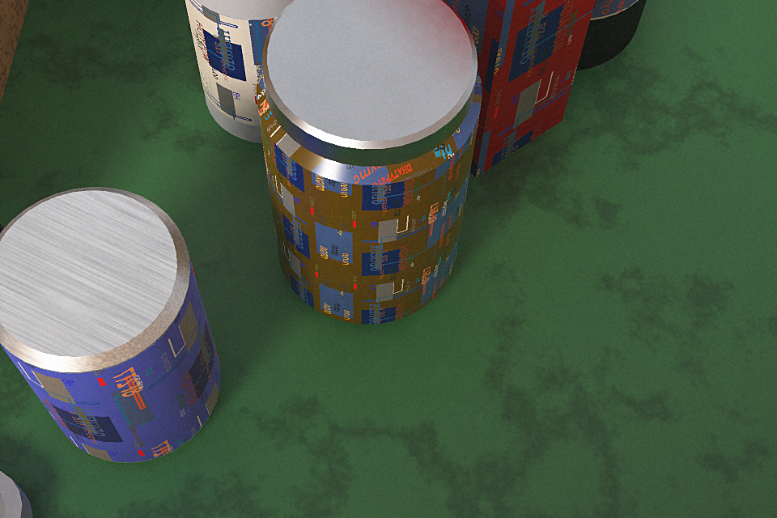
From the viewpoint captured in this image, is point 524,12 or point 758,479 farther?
point 758,479

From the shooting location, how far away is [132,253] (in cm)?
39.8

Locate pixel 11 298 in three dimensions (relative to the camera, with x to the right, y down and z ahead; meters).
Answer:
(-0.131, 0.014, 0.389)

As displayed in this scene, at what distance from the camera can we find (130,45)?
1.897 ft

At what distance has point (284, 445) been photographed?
0.481 m

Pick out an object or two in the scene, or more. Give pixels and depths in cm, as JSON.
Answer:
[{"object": "jar", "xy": [368, 150], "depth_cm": 38.2}]

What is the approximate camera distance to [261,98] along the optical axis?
16.14 inches

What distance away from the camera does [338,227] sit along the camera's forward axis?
0.426 m

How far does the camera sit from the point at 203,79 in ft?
1.755

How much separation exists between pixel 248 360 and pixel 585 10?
213mm

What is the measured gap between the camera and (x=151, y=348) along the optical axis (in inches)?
15.31

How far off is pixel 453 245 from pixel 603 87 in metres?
0.146

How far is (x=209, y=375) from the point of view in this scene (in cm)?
46.0

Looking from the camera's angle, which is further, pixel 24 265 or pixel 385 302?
pixel 385 302

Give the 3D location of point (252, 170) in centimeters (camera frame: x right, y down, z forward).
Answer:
(-6.6, -4.3, 54.5)

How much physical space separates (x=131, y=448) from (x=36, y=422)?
55 millimetres

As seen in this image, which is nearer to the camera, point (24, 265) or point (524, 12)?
point (24, 265)

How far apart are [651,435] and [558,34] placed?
0.179 metres
